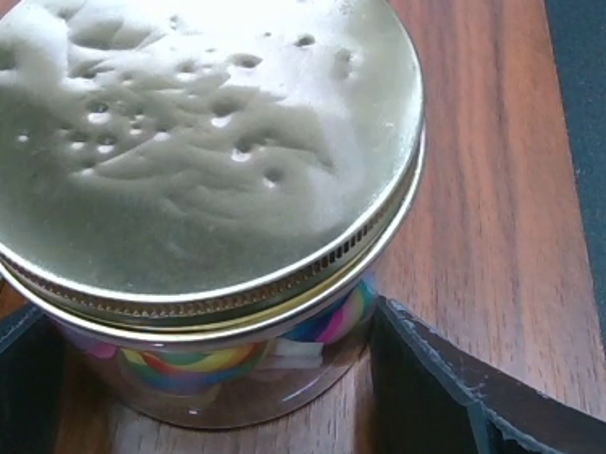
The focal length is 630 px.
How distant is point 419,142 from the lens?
0.102 metres

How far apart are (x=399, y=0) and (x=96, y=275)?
16.9 cm

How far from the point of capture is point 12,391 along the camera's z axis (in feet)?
0.356

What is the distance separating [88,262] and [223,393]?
0.046m

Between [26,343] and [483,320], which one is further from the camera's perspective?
[483,320]

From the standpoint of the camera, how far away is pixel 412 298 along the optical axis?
0.161 meters

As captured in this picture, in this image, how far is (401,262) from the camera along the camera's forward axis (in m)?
0.167

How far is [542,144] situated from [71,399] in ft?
0.476

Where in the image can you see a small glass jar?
[201, 386]

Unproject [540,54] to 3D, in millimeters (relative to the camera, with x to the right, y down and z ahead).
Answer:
(75, -55, 204)

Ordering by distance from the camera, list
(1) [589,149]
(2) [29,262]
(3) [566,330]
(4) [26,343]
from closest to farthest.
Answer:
(2) [29,262], (4) [26,343], (3) [566,330], (1) [589,149]

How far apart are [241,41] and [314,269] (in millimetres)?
45

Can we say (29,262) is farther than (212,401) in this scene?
No

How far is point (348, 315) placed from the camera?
0.120 metres

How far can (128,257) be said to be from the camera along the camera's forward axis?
89 mm

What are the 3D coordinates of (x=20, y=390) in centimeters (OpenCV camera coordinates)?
(-5.2, 3.0, 11.2)

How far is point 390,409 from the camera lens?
131mm

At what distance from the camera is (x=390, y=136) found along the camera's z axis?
0.100m
